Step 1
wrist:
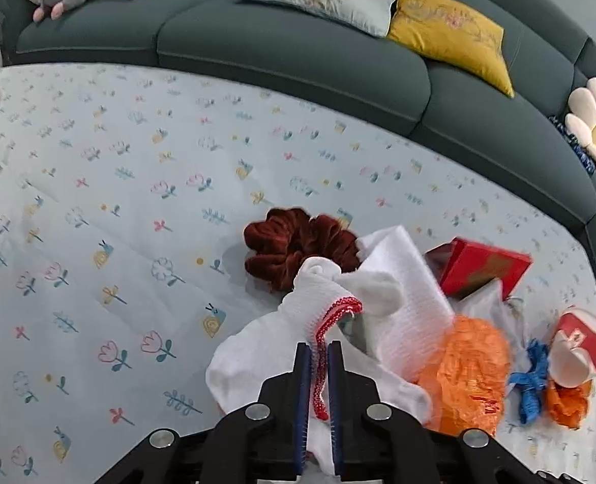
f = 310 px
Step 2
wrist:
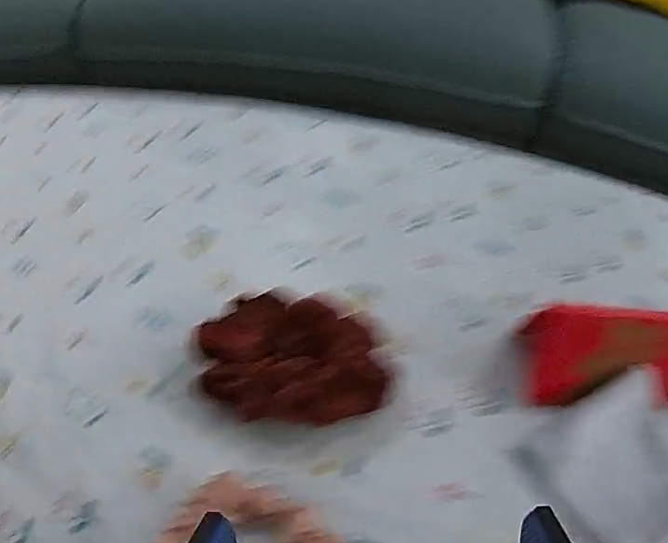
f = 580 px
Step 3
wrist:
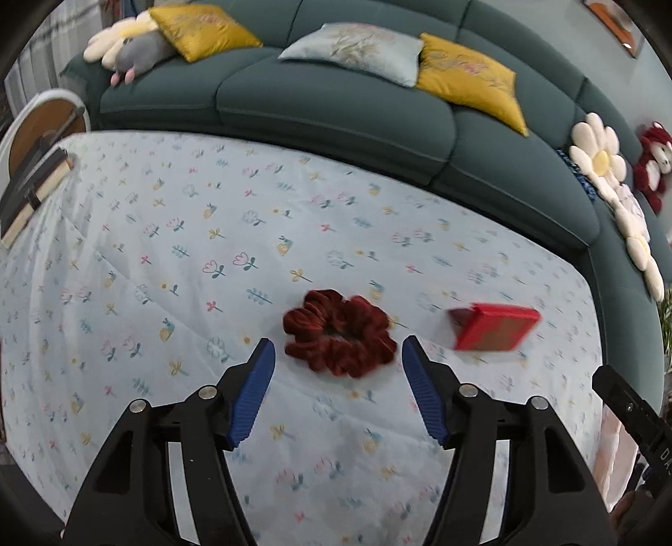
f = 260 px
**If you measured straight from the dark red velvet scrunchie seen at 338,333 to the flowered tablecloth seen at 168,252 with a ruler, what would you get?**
About 18.4 cm.

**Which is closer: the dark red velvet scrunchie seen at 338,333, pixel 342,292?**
That's the dark red velvet scrunchie seen at 338,333.

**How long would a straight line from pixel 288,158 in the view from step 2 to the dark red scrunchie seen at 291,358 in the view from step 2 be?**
Roughly 17.0 cm in a straight line.

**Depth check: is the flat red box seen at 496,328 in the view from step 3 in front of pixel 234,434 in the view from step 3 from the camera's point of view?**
no

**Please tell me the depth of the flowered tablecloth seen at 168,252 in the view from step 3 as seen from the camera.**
Estimated at 21.9 cm.

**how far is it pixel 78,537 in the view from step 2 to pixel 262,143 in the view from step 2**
I get 27.5 cm.

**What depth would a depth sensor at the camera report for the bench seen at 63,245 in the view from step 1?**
Depth: 19.1 cm.

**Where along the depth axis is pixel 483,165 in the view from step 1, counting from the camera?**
Pixel 483,165 in the view from step 1 sits about 70.0 cm away.

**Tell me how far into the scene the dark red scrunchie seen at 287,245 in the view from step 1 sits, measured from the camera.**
Approximately 21.1 cm.

